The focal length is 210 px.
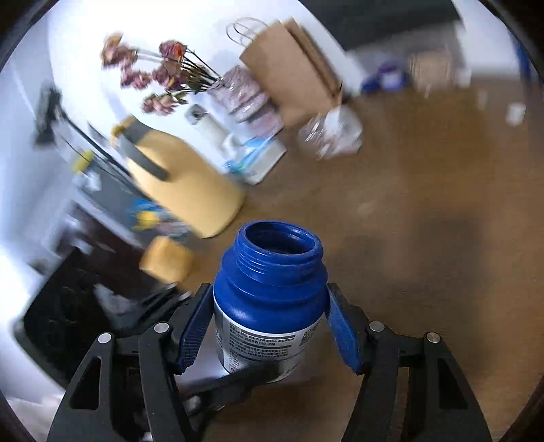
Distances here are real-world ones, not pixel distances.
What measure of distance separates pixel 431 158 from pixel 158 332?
291mm

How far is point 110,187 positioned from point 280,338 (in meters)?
2.920

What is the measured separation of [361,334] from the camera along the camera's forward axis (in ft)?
0.227

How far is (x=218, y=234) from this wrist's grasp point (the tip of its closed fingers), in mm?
323

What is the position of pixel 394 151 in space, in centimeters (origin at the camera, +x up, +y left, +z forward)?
(10.6, -16.7, 22.9)

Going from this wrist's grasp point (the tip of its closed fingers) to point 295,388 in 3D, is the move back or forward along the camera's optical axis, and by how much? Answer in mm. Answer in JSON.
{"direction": "forward", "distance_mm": 21}

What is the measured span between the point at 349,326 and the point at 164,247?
43.2 centimetres

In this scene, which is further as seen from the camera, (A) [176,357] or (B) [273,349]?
(B) [273,349]

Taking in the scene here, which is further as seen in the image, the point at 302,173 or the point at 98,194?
the point at 98,194

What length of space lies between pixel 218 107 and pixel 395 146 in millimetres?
523

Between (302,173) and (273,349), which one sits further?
(302,173)

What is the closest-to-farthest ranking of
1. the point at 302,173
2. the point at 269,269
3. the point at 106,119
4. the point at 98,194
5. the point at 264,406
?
the point at 269,269 < the point at 264,406 < the point at 302,173 < the point at 106,119 < the point at 98,194

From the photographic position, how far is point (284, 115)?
0.520 m

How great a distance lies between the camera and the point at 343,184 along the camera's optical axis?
0.265m

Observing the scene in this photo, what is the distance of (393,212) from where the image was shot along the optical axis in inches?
7.42

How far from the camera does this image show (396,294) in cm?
14.4

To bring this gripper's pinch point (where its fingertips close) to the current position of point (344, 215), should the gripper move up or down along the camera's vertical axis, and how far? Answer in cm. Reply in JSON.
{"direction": "up", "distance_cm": 5.5}

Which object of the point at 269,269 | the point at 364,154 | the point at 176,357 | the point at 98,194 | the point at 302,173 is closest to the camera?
the point at 176,357

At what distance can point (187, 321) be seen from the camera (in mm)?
78

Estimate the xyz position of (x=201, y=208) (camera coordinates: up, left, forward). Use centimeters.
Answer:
(4.4, 13.1, 39.0)

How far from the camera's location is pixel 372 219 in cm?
20.3

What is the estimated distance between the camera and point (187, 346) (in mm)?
70

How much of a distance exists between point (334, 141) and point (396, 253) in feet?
0.622

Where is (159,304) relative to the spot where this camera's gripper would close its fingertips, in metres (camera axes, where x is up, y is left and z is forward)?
(-0.025, 0.093, 0.021)

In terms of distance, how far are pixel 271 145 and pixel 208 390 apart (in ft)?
1.430

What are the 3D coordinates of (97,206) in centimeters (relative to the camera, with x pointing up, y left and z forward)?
(32.2, 228.0, 205.8)

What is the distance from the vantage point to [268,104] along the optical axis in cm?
51.7
